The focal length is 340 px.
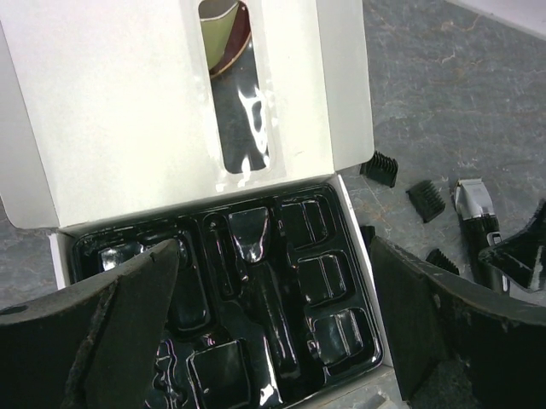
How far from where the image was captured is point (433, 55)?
20.76 inches

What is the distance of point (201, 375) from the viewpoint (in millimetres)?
282

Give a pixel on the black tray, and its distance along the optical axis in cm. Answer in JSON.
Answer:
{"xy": [256, 315], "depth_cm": 31.0}

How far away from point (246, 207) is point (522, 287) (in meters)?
0.305

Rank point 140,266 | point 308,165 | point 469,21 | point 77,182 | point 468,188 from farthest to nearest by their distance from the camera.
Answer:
1. point 469,21
2. point 468,188
3. point 308,165
4. point 77,182
5. point 140,266

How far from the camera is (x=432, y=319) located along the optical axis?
0.090 m

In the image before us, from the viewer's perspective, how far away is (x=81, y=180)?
0.870 feet

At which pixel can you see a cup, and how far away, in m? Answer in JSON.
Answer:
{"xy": [223, 34], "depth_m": 0.305}

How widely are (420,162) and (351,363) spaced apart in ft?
0.952

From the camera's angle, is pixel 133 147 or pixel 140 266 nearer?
pixel 140 266

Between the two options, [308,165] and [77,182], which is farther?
[308,165]

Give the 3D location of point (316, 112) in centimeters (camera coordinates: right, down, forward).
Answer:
(3.9, -9.4, 33.5)

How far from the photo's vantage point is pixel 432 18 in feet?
1.790

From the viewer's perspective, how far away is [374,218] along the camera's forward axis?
428 millimetres

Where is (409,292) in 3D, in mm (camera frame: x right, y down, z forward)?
(42, 27, 105)

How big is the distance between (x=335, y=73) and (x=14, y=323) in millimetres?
315

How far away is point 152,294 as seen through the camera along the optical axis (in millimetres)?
117

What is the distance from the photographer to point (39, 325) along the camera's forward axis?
0.063m

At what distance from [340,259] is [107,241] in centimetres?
22.7
